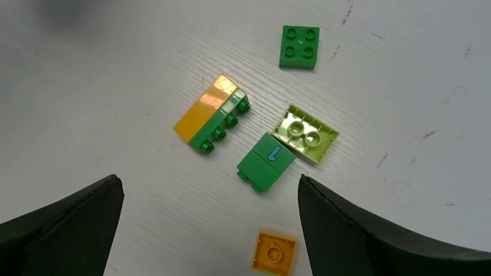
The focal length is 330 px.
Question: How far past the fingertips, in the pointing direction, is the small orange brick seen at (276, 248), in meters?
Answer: Roughly 0.024 m

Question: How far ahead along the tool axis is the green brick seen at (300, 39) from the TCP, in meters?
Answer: Roughly 0.169 m

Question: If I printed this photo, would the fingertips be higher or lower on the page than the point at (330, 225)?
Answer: Higher

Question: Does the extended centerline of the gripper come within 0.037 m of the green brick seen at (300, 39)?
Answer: No

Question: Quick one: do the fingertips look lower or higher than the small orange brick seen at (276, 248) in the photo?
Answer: Higher

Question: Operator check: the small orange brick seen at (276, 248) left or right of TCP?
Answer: Right

